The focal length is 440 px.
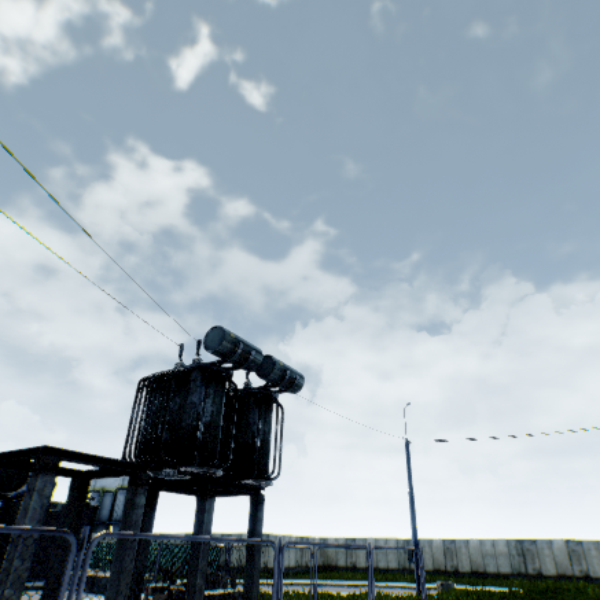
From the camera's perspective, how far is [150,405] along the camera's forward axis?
12.2 metres

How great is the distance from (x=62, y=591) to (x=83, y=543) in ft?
1.45

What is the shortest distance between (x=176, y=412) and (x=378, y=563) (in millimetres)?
43305

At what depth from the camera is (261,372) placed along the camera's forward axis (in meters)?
14.0

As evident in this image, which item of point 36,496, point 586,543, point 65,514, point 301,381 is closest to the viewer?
point 36,496

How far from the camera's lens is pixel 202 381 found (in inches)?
483

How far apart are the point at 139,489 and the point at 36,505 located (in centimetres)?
219

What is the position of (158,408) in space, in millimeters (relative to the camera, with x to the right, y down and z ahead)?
(-3811, 3066, 11832)

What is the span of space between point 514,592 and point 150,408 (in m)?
16.2

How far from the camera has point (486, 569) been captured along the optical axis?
132 feet

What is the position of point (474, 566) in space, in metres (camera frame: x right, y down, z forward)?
(16.65, 25.90, 40.71)

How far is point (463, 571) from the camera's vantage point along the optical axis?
134 feet

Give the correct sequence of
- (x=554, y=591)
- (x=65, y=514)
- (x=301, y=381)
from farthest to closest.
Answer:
(x=554, y=591) > (x=301, y=381) > (x=65, y=514)

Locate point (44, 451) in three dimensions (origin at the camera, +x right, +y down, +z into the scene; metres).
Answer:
(-4.79, 2.93, 8.25)

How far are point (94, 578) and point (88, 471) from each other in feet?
60.3

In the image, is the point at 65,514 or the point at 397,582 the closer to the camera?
the point at 65,514

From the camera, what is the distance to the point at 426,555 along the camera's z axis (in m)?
43.3

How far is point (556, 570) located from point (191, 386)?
4188cm

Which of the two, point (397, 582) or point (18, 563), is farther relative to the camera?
point (397, 582)

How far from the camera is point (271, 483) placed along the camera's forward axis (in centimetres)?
1314

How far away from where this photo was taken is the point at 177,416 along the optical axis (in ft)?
39.6

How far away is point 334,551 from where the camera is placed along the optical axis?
4841 cm
